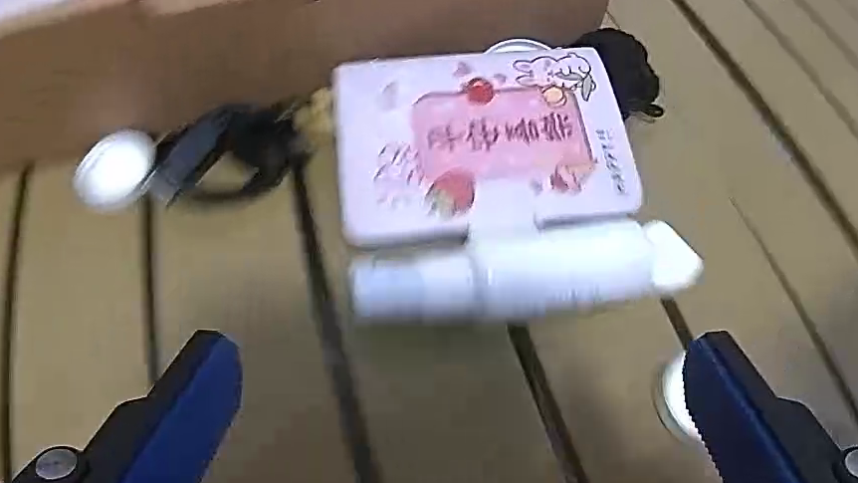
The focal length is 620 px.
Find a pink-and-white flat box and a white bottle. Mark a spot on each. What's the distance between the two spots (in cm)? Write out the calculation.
Pink-and-white flat box: at (484, 148), depth ≈ 21.1 cm
White bottle: at (516, 279), depth ≈ 18.2 cm
Difference in the image plane ≈ 4.1 cm
Depth difference = 21.1 − 18.2 = 2.9 cm
Distance = √(difference in the image plane² + depth difference²) = √(4.1² + 2.9²) = 5.0 cm
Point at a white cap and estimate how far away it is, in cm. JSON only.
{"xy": [113, 169], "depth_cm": 20.1}
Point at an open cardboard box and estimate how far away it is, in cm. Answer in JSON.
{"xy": [268, 4], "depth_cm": 19.9}
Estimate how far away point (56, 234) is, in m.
0.19
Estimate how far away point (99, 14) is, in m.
0.17
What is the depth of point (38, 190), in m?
0.20
